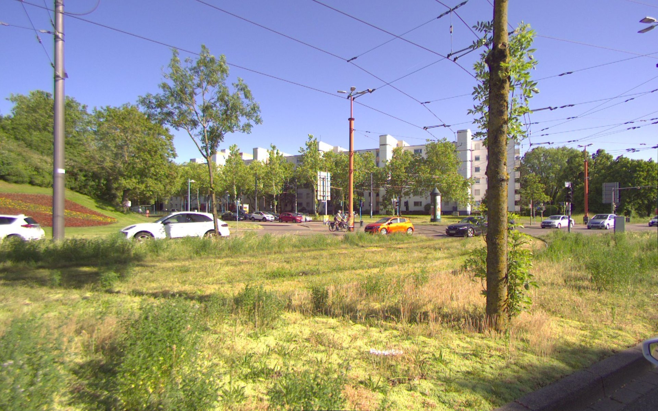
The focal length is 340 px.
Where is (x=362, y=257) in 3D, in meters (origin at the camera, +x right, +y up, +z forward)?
(0.89, -1.37, 9.67)

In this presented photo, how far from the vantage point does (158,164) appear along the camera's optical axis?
35.5 metres

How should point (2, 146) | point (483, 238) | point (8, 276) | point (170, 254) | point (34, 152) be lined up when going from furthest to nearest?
1. point (34, 152)
2. point (2, 146)
3. point (170, 254)
4. point (8, 276)
5. point (483, 238)

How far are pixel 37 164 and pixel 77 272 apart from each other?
35.1 metres

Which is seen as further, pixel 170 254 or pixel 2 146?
pixel 2 146

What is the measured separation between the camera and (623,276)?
589 centimetres

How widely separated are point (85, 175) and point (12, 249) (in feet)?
116

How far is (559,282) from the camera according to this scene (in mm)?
6015

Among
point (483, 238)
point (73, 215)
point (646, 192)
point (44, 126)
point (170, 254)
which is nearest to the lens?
point (483, 238)

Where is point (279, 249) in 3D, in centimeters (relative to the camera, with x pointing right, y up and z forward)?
(-176, -136, 1141)

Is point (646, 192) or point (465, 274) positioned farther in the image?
point (646, 192)

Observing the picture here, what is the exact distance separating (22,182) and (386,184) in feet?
196

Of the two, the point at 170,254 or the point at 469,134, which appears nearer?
the point at 469,134

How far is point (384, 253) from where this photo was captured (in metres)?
10.8

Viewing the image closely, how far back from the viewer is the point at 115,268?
737cm

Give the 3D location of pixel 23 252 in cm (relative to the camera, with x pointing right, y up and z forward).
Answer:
(-725, -102, 795)

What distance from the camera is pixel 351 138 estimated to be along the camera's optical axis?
103 feet

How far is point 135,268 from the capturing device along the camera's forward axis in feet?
24.3

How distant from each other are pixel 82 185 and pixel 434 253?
39.9m

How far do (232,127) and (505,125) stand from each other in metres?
12.4

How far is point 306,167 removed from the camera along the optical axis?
54.2 meters

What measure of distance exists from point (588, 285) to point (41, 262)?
37.1ft

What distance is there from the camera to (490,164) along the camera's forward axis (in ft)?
11.9
